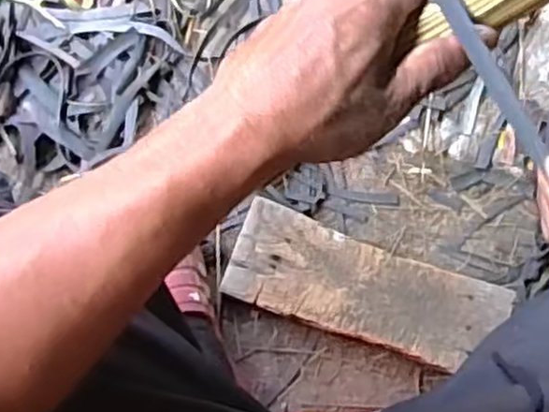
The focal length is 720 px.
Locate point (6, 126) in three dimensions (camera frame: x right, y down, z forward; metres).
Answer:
(-0.317, -0.094, 0.883)

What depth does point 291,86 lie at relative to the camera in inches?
13.81

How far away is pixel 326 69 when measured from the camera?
34.9 cm

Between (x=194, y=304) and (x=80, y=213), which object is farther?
(x=194, y=304)

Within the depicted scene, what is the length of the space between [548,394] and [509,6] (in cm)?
32.2

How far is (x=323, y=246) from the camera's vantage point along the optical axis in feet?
2.55

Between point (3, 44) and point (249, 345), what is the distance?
465 millimetres

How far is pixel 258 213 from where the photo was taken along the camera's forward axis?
0.78 meters

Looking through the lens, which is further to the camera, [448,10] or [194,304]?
[194,304]

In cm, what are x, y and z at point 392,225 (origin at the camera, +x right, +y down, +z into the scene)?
(13.7, 2.2, 83.2)

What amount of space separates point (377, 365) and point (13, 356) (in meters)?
0.54

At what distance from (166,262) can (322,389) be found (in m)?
0.49

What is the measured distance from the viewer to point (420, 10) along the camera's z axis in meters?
0.38

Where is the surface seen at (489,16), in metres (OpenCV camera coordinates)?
(0.113, -0.099, 0.369)

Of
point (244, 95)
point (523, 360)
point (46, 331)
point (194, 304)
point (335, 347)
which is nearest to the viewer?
point (46, 331)

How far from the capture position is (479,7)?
1.209 feet

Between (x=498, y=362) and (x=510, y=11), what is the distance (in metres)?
0.33

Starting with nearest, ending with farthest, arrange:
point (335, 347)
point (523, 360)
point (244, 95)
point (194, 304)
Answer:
point (244, 95)
point (523, 360)
point (194, 304)
point (335, 347)

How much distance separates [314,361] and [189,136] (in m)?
0.49

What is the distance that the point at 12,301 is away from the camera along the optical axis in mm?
319

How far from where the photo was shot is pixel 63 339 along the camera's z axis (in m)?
0.33

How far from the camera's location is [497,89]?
0.33m
